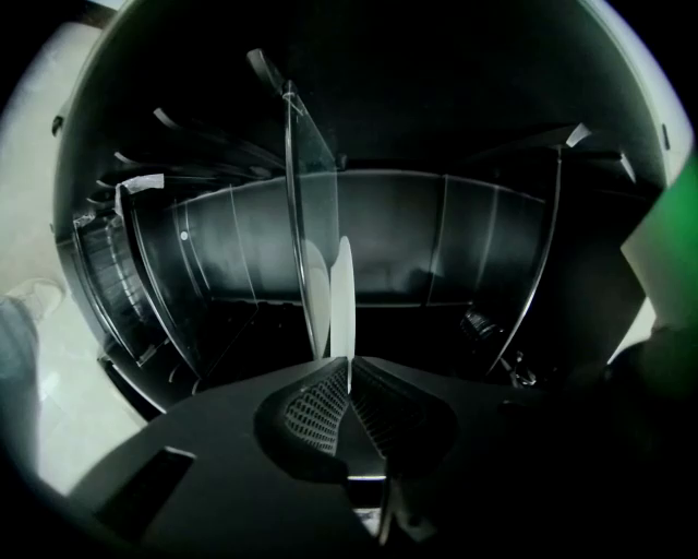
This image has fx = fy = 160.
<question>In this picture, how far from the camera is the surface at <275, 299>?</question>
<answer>40.4 centimetres</answer>
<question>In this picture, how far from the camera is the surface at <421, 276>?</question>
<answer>34.3 centimetres</answer>
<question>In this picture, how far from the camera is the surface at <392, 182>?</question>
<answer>27.0 centimetres</answer>
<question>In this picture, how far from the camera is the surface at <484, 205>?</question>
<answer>26.4 centimetres</answer>
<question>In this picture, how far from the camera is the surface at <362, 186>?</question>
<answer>27.7 centimetres</answer>
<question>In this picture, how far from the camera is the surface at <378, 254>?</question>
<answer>33.1 centimetres</answer>
